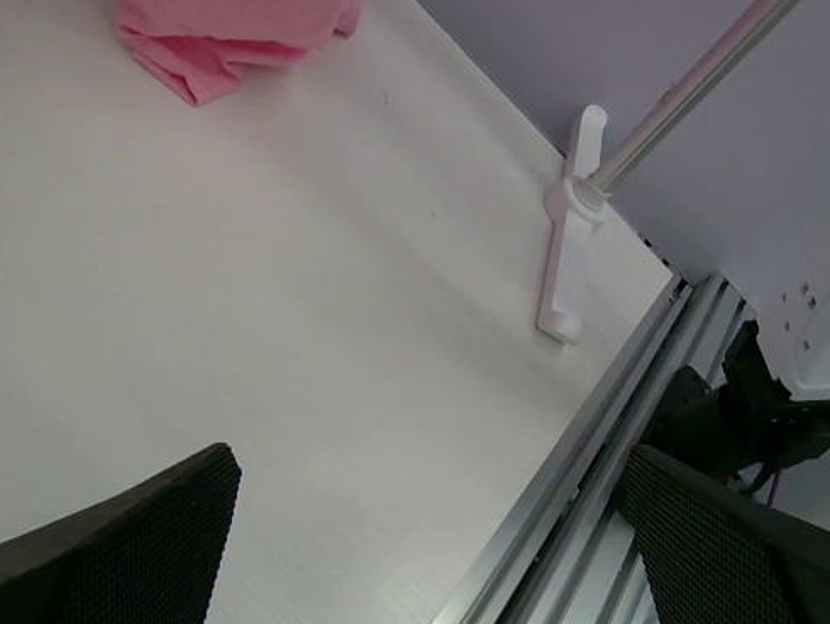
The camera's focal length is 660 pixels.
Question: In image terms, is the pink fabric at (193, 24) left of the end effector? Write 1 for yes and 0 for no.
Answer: 1

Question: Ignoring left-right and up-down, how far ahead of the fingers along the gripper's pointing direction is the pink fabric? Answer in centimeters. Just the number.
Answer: 33.4

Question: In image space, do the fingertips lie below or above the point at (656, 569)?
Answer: above

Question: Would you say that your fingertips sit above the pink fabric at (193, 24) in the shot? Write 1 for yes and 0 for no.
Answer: 0

